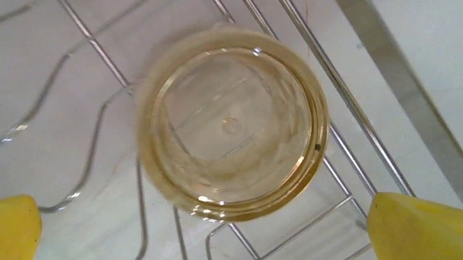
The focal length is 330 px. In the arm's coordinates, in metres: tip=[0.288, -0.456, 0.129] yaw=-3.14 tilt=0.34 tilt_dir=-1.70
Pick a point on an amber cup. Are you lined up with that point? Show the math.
Amber cup: at (232, 125)
Going straight down, the gripper lands at: (202, 211)
Offset right in the picture ≈ 0.023 m
Offset up in the picture ≈ 0.002 m
Picture right, in the arm's axes = (cos(yaw), sin(yaw)) = (cos(-3.14), sin(-3.14)) = (-1.000, -0.002)
Picture up, in the arm's axes = (-sin(yaw), cos(yaw)) = (0.002, -1.000)
Move = offset right × picture right + offset up × picture up = 0.023 × (-1.000, -0.002) + 0.002 × (0.002, -1.000) = (-0.023, -0.002) m
New position = tip + move = (0.288, -0.456) + (-0.023, -0.002) = (0.265, -0.458) m
Length of the move = √((-0.023)² + (-0.002)²) = 0.023 m
Lined up (within 0.02 m)? 0.023 ≥ 0.02, so no
